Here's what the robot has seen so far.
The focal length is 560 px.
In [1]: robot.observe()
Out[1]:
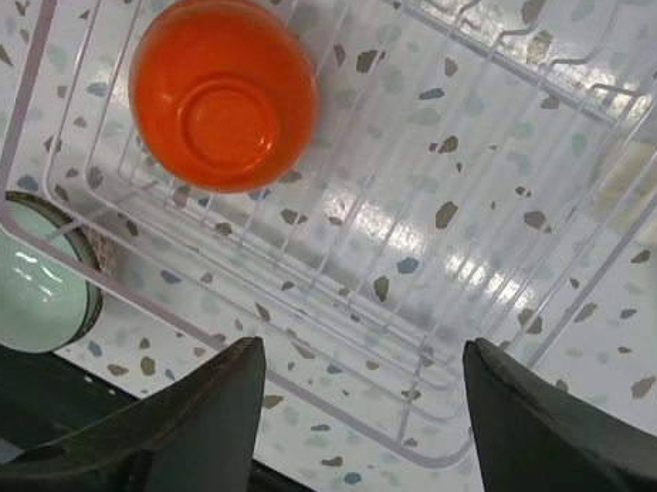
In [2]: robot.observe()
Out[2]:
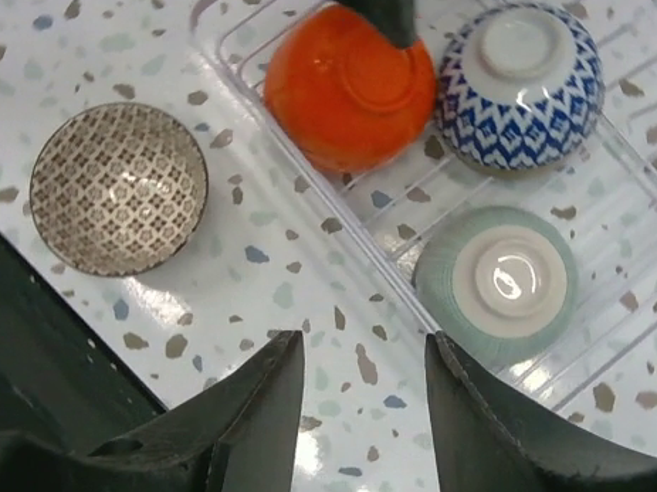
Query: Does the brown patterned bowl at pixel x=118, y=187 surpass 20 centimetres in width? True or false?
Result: False
